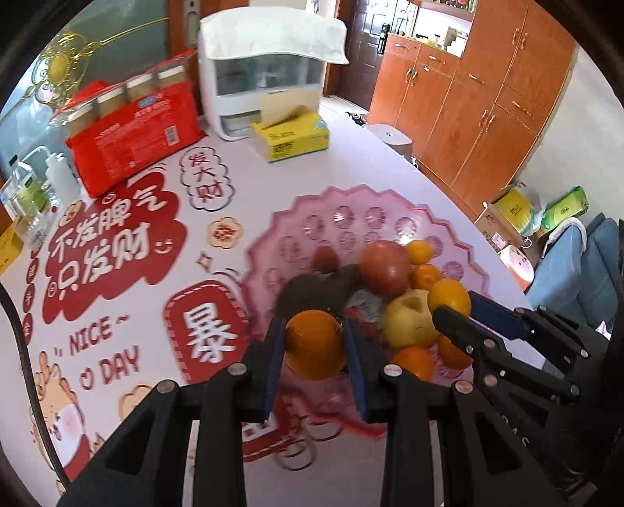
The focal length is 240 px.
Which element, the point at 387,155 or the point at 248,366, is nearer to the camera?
the point at 248,366

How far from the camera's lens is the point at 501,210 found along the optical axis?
1098 mm

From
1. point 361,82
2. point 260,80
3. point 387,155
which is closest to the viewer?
point 260,80

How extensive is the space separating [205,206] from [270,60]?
32.0cm

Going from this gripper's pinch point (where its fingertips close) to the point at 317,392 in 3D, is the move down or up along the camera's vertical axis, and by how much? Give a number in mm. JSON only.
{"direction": "down", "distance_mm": 66}

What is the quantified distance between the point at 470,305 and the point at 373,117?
225.1cm

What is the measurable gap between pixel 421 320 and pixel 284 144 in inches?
14.00

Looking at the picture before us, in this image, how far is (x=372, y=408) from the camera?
64 mm

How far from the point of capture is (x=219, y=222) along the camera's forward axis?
12.80 inches

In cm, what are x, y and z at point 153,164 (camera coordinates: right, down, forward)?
(-33.3, -21.2, 39.6)

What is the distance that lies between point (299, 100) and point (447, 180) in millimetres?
1616

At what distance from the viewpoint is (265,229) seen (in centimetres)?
32.6

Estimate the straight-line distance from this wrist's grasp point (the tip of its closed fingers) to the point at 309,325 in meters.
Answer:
0.012

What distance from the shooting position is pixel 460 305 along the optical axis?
13.4cm

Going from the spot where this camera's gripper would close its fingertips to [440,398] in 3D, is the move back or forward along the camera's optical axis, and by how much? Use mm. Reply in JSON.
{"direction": "back", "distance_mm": 65}

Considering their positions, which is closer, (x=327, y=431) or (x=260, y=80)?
(x=327, y=431)

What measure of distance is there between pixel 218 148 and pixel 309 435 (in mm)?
512

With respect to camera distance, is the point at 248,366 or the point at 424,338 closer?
the point at 248,366

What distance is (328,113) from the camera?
57.1 cm

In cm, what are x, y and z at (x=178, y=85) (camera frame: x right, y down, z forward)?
(-25.8, -35.0, 31.6)

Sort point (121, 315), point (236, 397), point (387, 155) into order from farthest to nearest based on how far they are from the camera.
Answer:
point (387, 155), point (121, 315), point (236, 397)

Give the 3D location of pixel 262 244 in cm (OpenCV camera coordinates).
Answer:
(-4.7, -2.0, 23.0)

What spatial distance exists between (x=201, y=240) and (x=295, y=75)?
39.3 cm

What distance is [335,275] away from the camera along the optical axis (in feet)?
0.860

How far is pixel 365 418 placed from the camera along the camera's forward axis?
0.215ft

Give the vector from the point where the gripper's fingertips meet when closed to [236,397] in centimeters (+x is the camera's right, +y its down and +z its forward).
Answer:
(-2.4, 0.9, -6.3)

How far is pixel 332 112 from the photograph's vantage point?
22.59 inches
